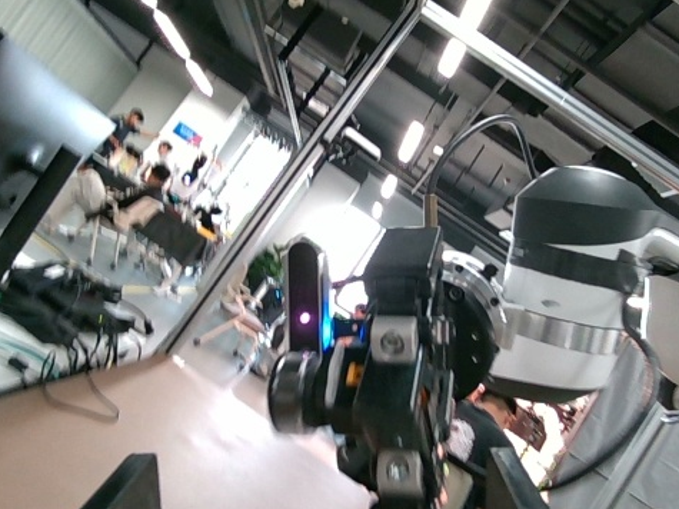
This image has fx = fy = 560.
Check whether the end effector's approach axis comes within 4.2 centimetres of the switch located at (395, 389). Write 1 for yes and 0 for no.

1

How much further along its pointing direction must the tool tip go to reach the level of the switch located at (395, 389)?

approximately 7.9 centimetres

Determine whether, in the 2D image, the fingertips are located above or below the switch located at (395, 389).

below

